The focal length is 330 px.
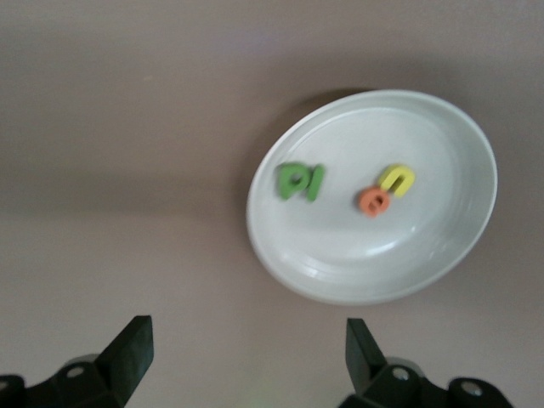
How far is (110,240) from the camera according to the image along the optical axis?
12.17 inches

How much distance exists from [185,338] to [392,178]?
0.946ft

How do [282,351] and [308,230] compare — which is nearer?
[308,230]

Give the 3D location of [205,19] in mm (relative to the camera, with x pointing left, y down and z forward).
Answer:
(46, -124, 219)

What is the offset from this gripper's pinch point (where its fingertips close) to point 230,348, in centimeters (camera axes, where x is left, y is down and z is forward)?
(4.1, 11.1, 22.6)

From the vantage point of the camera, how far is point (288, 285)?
1.084 ft

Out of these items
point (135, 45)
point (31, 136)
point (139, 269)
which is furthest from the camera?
point (139, 269)

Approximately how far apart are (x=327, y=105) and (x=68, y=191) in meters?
0.230

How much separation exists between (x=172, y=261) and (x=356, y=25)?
25.5cm

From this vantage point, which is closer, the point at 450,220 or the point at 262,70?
the point at 262,70

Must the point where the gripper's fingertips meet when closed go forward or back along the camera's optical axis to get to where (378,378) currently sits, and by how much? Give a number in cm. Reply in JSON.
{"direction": "back", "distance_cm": 6.2}

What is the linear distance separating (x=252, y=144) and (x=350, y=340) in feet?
0.560

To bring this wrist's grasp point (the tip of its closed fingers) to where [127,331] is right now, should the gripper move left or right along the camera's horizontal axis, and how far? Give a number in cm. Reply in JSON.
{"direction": "left", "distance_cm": 4.8}

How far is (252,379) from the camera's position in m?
0.419

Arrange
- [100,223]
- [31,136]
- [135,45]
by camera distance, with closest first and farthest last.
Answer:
1. [135,45]
2. [31,136]
3. [100,223]

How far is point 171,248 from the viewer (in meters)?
0.314

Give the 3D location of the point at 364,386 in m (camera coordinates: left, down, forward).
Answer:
(-0.032, 0.065, 0.117)

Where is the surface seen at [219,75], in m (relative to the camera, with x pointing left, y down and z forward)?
(0.039, -0.094, 0.236)

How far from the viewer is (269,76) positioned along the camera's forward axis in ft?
0.778

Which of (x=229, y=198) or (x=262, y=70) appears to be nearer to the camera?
(x=262, y=70)

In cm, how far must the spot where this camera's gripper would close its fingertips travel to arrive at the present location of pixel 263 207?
12.4

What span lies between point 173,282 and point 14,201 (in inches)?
6.23

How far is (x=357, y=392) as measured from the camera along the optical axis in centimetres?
12.2

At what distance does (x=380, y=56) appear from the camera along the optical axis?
0.758 ft

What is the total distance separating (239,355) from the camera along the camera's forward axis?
396 millimetres

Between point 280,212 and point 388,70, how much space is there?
13.8 cm

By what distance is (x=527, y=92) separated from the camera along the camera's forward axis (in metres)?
0.244
